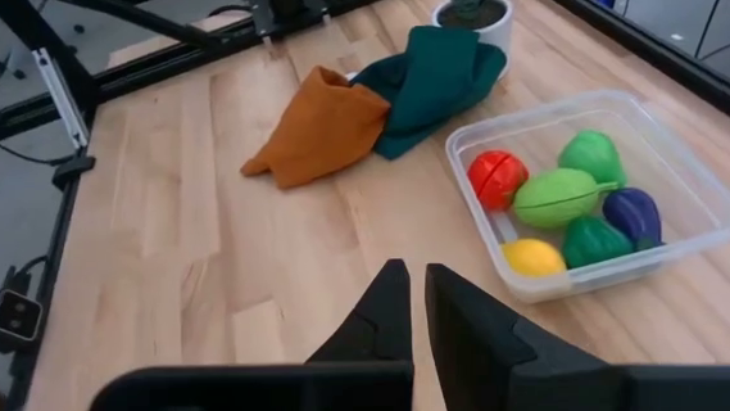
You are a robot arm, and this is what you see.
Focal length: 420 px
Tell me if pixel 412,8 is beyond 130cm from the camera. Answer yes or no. No
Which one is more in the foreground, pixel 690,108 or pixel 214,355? pixel 214,355
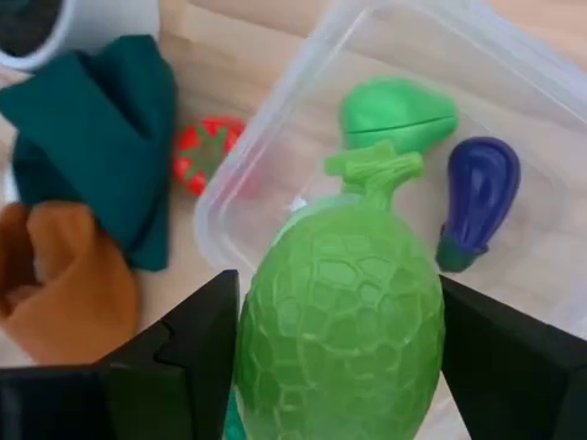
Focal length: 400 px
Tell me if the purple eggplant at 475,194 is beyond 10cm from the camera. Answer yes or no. Yes
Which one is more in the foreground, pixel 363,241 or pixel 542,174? pixel 363,241
